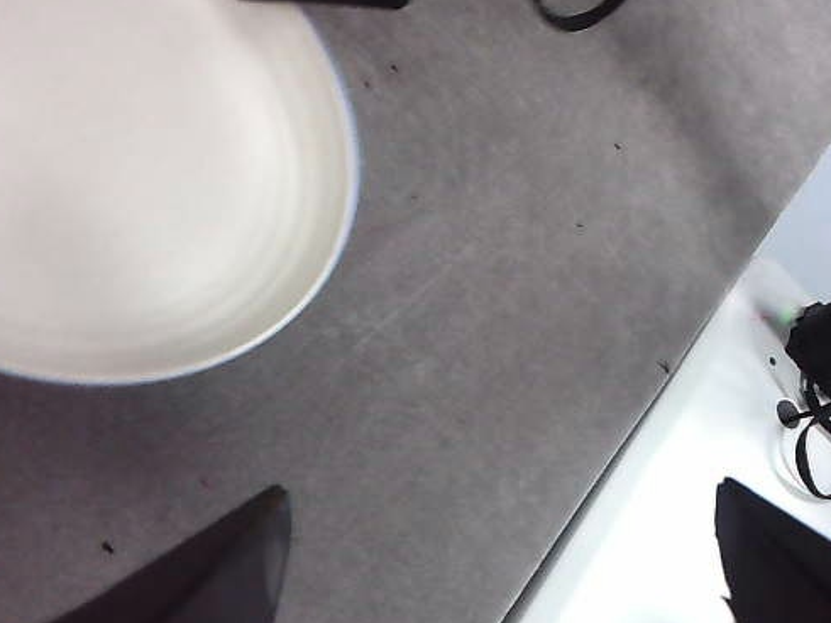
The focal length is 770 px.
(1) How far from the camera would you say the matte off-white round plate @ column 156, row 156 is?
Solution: 0.312 metres from the camera.
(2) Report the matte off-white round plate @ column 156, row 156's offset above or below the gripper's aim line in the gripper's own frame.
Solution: It's 0.023 metres up.
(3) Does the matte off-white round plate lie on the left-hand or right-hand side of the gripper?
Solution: Easy: left.
